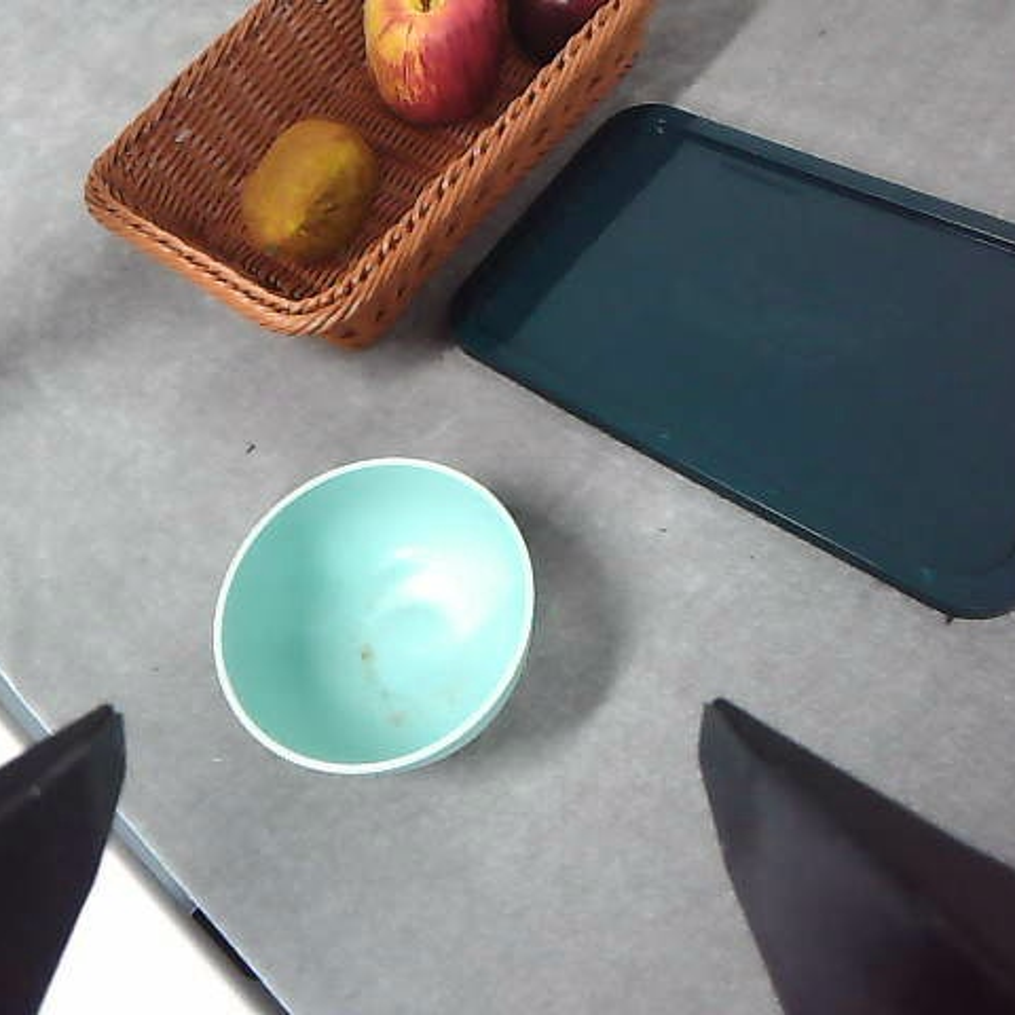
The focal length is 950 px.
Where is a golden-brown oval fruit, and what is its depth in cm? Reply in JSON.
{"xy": [307, 195], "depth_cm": 45.3}
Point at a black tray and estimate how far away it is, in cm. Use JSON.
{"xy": [834, 343], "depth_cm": 39.2}
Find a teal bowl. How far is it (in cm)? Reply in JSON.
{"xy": [375, 603], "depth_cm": 40.0}
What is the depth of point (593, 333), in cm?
42.9
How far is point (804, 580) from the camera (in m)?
0.36
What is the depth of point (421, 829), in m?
0.35
